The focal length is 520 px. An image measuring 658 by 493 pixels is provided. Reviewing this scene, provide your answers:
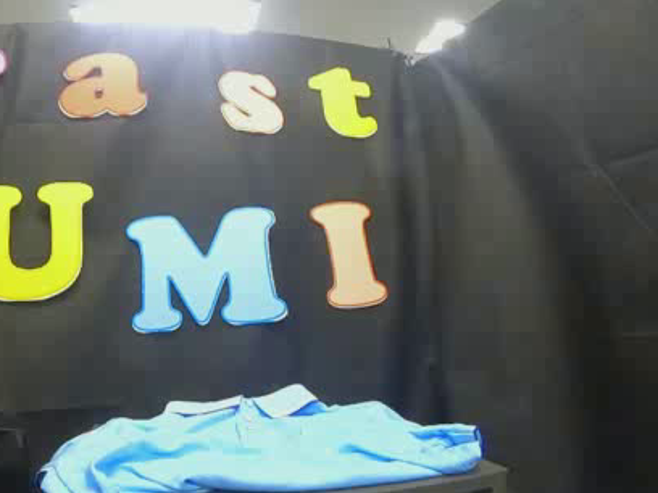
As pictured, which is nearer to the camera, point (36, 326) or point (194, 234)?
point (36, 326)

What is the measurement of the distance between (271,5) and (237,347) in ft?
8.836

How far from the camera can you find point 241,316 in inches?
45.46

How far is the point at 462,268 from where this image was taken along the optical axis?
124.2cm

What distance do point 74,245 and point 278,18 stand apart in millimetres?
2654

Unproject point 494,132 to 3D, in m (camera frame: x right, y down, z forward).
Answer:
(0.435, -0.327, 1.239)

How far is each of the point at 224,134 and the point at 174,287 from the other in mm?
474

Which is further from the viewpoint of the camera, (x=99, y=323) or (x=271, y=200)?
(x=271, y=200)

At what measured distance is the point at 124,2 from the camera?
259.9 cm

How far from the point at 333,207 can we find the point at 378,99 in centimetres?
46.0

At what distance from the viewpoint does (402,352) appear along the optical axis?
125.6 centimetres

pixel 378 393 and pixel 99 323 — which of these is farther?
pixel 378 393

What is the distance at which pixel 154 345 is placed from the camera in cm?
108.5

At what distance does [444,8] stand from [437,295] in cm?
272.2

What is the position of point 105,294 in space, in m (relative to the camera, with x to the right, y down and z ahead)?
(-0.497, 0.119, 1.082)

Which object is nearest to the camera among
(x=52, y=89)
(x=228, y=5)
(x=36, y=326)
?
(x=36, y=326)

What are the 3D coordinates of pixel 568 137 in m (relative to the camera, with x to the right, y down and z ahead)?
(0.563, -0.285, 1.057)

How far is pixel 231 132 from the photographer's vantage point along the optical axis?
1299 millimetres

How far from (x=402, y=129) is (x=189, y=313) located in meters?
0.849

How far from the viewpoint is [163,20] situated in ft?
4.459

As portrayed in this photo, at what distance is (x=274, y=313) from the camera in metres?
1.178

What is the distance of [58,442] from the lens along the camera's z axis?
928 mm

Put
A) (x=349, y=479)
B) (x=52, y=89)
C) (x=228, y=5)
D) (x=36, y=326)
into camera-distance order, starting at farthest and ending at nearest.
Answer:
(x=228, y=5) > (x=52, y=89) > (x=36, y=326) > (x=349, y=479)
